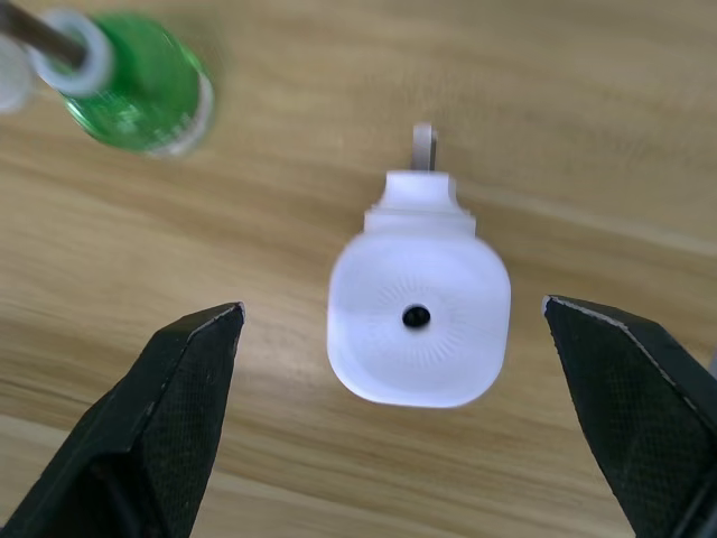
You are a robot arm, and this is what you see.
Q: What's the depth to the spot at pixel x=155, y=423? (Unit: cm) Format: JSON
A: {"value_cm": 6.1}
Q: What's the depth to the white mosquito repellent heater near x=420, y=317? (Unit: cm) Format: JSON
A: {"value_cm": 11.3}
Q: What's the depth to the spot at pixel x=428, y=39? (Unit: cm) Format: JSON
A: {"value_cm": 15.7}
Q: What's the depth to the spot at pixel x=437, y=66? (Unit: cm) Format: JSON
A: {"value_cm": 15.8}
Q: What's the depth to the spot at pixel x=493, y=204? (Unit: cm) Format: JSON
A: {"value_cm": 16.2}
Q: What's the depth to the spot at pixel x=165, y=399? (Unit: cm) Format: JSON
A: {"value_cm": 6.3}
